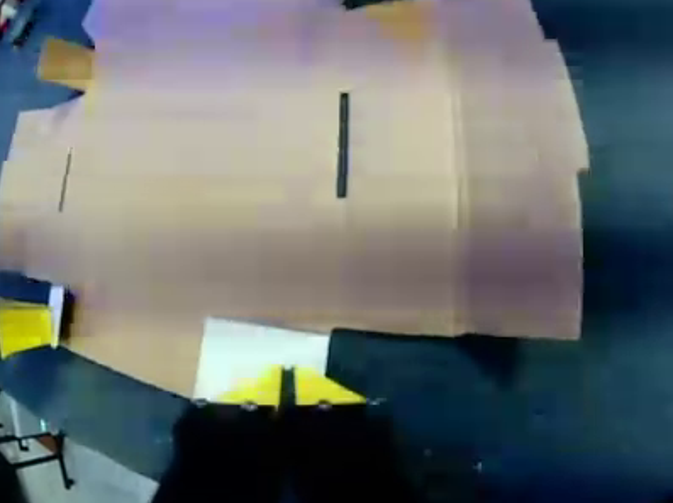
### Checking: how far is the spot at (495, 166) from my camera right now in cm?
11

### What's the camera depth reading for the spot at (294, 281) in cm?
13

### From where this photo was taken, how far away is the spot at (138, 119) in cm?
17

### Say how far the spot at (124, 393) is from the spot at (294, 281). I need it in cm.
12

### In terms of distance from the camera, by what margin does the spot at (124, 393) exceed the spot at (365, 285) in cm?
3

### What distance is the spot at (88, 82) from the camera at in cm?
19

